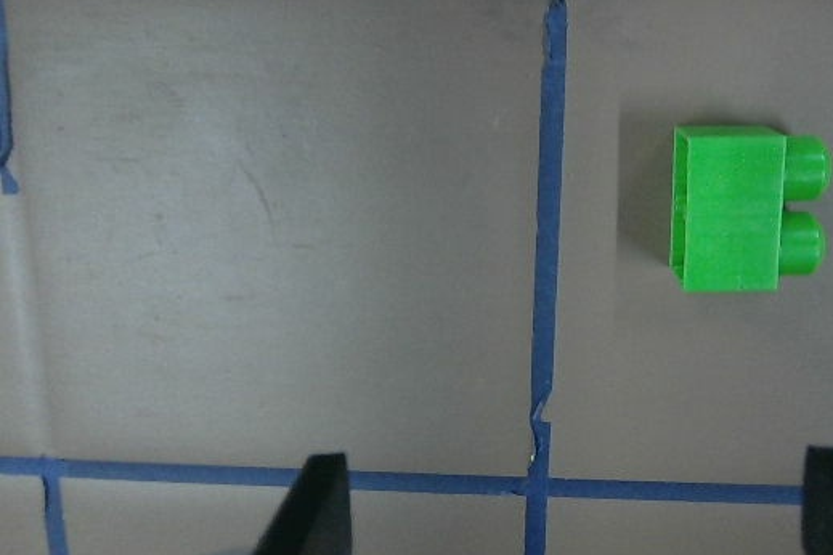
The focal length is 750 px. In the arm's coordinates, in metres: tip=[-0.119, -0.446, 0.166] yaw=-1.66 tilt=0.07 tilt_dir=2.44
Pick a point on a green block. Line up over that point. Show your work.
Green block: pixel (735, 238)
Spot straight below the gripper: (559, 264)
Error right in the picture ≈ 0.069 m
Error up in the picture ≈ 0.019 m
Picture right, in the arm's axes = (cos(yaw), sin(yaw)) = (cos(-1.66), sin(-1.66)) = (-0.089, -0.996)
Picture up, in the arm's axes = (-sin(yaw), cos(yaw)) = (0.996, -0.089)
Move = error right × picture right + error up × picture up = 0.069 × (-0.089, -0.996) + 0.019 × (0.996, -0.089) = (0.013, -0.070) m
Target = tip + move = (-0.119, -0.446) + (0.013, -0.070) = (-0.106, -0.516) m
Distance to move = √(0.013² + (-0.070)²) = 0.071 m
Lined up to begin with (within 0.02 m)? 0.071 ≥ 0.02, so no
